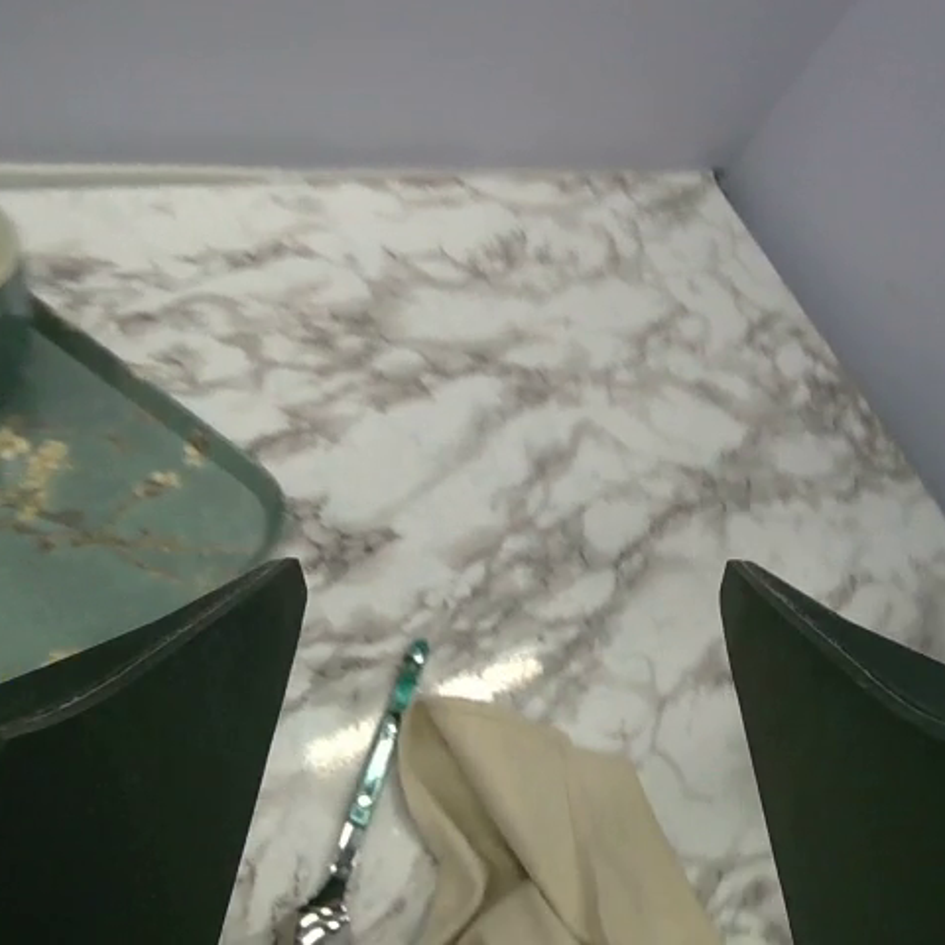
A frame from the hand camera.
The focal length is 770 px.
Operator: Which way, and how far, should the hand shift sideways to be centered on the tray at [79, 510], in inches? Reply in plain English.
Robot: Lining my fingers up with the tray at [79, 510] takes a sideways move of 10 in left.
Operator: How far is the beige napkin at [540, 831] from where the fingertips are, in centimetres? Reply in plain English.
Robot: Measured at the fingertips, my distance to the beige napkin at [540, 831] is 35 cm.
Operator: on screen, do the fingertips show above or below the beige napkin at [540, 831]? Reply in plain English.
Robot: In the image, the fingertips are above the beige napkin at [540, 831].
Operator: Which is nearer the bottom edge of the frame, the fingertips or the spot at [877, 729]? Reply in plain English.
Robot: The spot at [877, 729] is nearer the bottom of the frame than the fingertips.
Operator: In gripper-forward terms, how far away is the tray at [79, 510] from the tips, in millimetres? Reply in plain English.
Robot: The fingertips would draw level with the tray at [79, 510] after a forward move of 191 mm.
